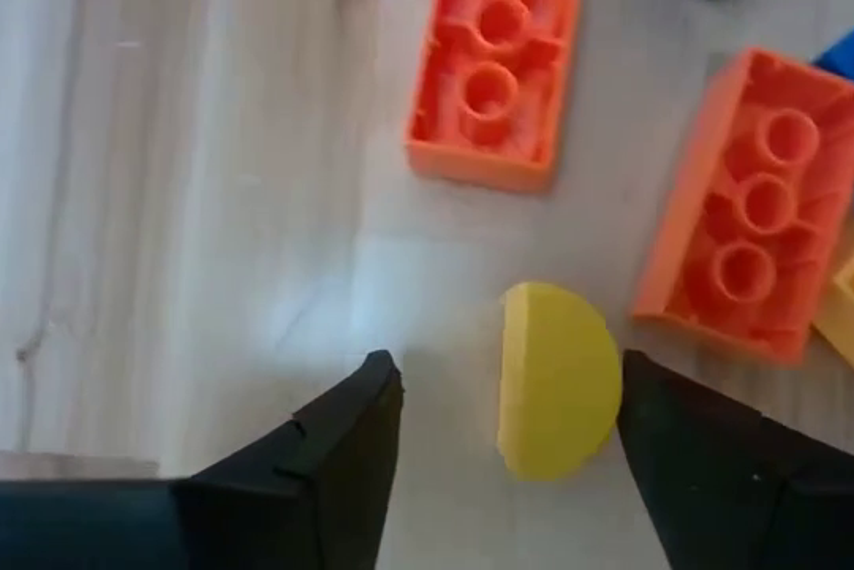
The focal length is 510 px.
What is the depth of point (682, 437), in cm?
7.8
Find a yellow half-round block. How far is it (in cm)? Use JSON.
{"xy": [560, 385], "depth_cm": 9.7}
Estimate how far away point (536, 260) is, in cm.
13.1
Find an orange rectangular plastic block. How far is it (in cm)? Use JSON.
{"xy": [767, 174], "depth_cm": 11.1}
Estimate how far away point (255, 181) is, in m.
0.13
